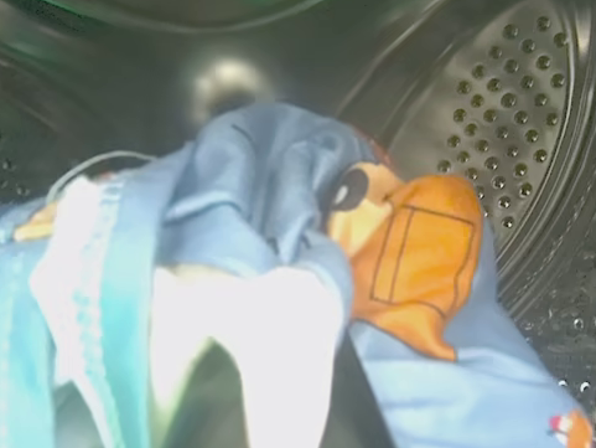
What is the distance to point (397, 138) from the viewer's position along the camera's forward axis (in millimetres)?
393

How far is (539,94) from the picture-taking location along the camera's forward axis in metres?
0.392

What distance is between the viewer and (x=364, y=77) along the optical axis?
1.220 ft

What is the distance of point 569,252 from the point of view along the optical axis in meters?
0.407

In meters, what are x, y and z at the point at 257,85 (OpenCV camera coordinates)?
(-0.024, -0.084, 0.370)

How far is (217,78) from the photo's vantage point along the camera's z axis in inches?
14.54

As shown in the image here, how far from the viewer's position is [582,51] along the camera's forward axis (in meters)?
0.379

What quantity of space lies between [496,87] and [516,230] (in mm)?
100

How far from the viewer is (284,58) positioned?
0.364m

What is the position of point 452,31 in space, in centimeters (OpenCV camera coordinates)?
(9.5, -11.7, 37.0)

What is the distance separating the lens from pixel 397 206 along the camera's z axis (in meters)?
0.104

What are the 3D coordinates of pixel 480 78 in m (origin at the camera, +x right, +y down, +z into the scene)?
(0.116, -0.091, 0.383)

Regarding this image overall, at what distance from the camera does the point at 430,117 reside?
39.0 centimetres
